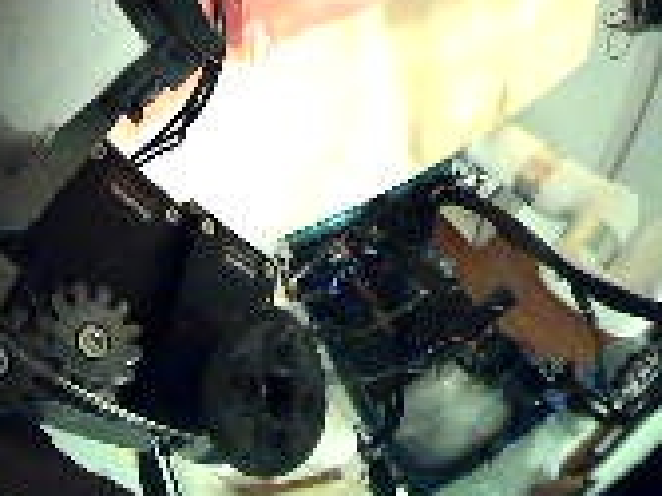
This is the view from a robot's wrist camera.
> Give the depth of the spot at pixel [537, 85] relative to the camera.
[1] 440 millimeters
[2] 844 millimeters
[1]
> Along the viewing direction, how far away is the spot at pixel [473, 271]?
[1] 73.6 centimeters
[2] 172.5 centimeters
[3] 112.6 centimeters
[2]
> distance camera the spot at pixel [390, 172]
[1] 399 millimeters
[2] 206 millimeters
[1]
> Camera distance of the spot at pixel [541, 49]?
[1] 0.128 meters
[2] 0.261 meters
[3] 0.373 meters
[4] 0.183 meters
[3]
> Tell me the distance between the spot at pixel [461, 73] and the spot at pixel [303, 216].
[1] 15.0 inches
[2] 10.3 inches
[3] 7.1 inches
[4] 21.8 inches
[2]
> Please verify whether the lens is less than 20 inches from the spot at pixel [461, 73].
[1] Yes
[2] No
[1]
